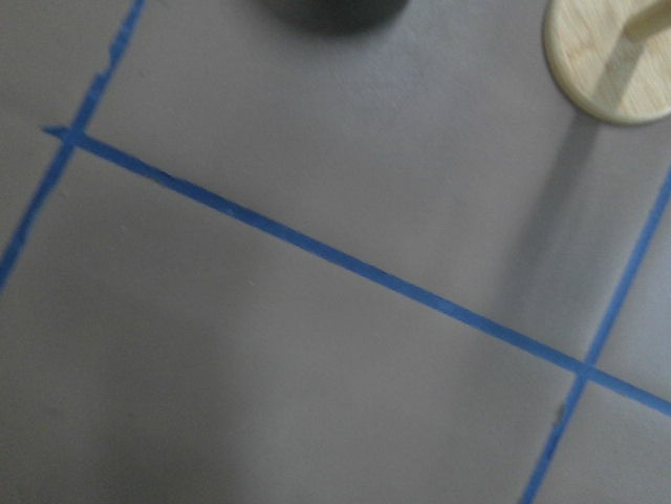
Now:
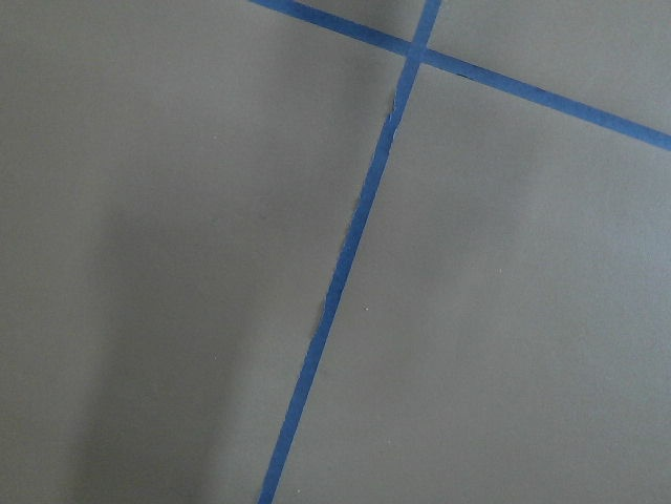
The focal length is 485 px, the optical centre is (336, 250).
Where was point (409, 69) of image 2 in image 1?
[579, 386]
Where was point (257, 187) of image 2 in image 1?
[436, 484]
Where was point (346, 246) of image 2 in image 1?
out of view
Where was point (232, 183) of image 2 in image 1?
[414, 479]
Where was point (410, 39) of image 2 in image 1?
[580, 358]
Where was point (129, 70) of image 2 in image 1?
[333, 372]
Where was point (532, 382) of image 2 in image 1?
out of view
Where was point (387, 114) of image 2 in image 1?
[556, 424]
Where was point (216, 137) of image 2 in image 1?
[405, 436]
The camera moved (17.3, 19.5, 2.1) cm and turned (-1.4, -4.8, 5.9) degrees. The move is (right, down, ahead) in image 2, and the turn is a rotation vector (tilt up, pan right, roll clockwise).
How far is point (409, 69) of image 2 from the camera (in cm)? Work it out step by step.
Match in image 1: (579, 386)
Lens distortion: small
Without the rotation = (579, 386) rotated by (1.4, 4.8, -5.9) degrees = (643, 351)
Shift in y = 351 - 69 = 282 px
Pixels from centre = 351 - 250 = 101 px
Depth = (focal length · move down - pixels from centre · move ahead) / shift = (485 · 19.5 - 101 · 2.1) / 282 = (9457.5 - 212.1) / 282 = 9245.4 / 282 = 32.8 cm
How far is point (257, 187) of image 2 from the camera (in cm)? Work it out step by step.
Match in image 1: (436, 484)
Lens distortion: small
Without the rotation = (436, 484) rotated by (1.4, 4.8, -5.9) degrees = (501, 461)
Shift in y = 461 - 187 = 274 px
Pixels from centre = 461 - 250 = 211 px
Depth = (focal length · move down - pixels from centre · move ahead) / shift = (485 · 19.5 - 211 · 2.1) / 274 = (9457.5 - 443.1) / 274 = 9014.4 / 274 = 32.9 cm
